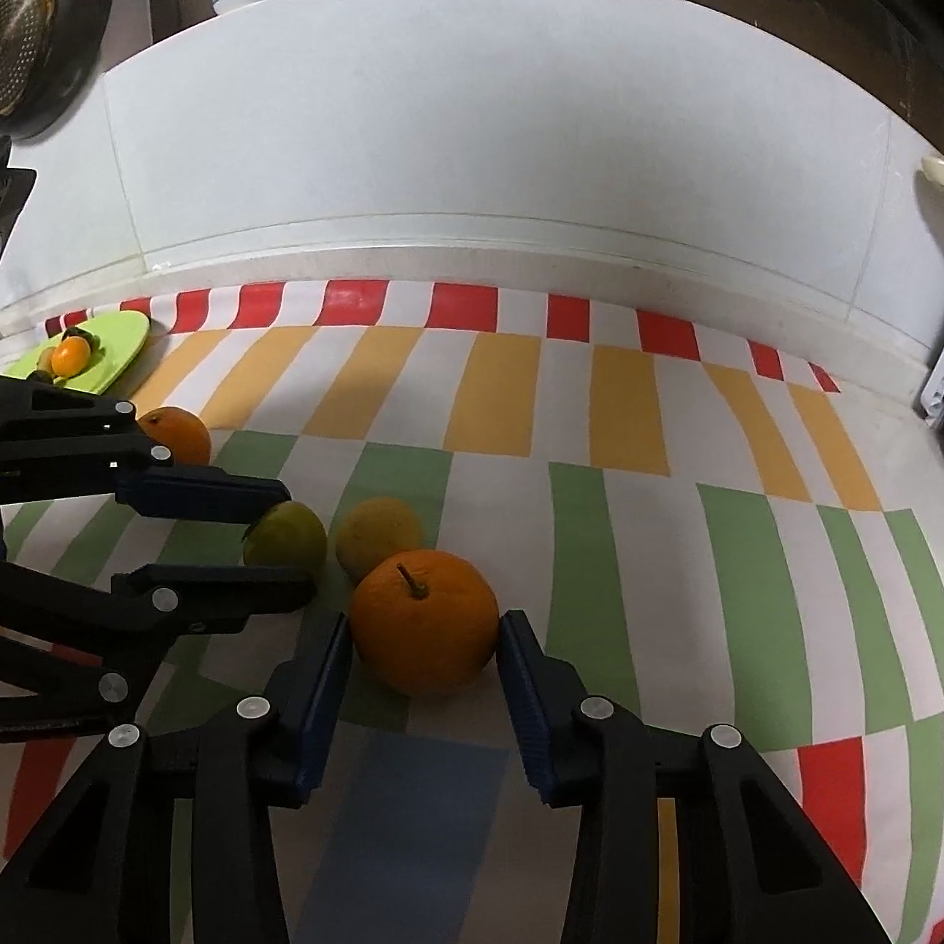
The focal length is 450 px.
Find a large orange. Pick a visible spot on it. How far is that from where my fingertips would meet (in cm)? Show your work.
Where the fingertips would meet: at (428, 626), depth ≈ 12.9 cm
Large orange: at (423, 617), depth ≈ 10.5 cm
Forward = object depth - fingertip depth = 10.5 - 12.9 = -2.4 cm
Right of the fingertips ≈ -0.1 cm
Down from the fingertips ≈ -0.9 cm
Distance = √(forward² + right² + down²) = √((-2.4)² + (-0.1)² + (-0.9)²) = 2.6 cm
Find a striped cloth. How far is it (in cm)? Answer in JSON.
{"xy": [658, 485], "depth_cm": 17.1}
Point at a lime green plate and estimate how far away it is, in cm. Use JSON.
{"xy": [123, 330], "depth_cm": 28.3}
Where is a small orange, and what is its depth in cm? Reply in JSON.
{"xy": [180, 430], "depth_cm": 16.7}
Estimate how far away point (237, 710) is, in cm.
7.5
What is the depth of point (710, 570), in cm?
14.3
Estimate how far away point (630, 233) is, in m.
0.234
